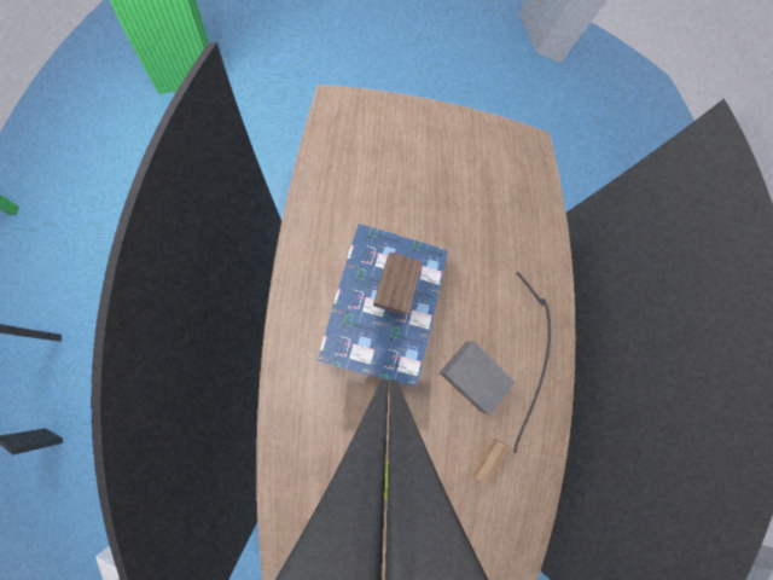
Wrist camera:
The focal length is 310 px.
The point at <352, 332> is located 27.8 cm from the end effector's fingertips.
The sideways correction needed to align the end effector with the block at <397, 284> is 0.8 cm right.
The displacement from the fingertips to the block at <490, 462> in the end-effector frame is 15.4 cm right, 30.0 cm down and 17.5 cm forward.
Relative to the gripper, the block at <477, 377> is on the right.
